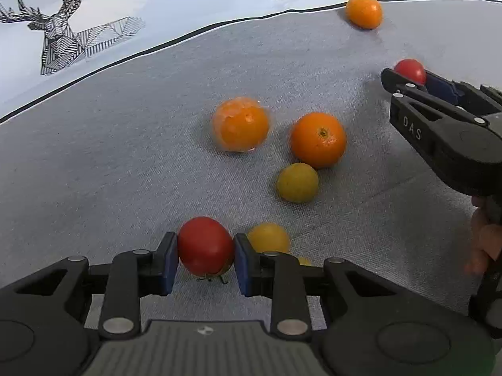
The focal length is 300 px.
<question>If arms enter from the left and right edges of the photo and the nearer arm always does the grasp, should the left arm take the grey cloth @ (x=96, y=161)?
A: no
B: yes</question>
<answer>B</answer>
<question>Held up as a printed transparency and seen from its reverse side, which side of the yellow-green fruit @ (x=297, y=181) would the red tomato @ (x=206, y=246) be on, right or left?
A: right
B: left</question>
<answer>A</answer>
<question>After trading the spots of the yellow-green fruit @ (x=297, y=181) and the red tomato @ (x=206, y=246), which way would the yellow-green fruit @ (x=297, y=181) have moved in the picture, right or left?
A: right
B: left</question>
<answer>B</answer>
